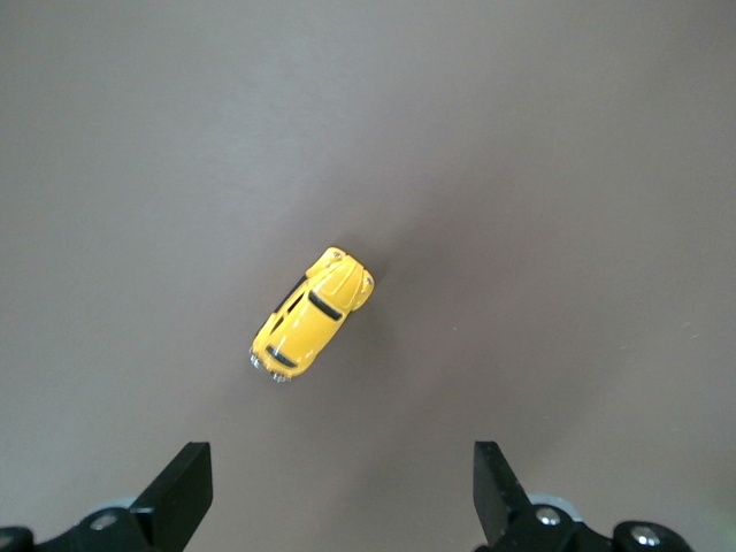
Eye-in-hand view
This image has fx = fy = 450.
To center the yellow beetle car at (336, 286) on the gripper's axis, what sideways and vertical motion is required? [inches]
left by 0.6 inches / up by 1.7 inches
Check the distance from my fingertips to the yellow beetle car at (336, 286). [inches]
6.8 inches
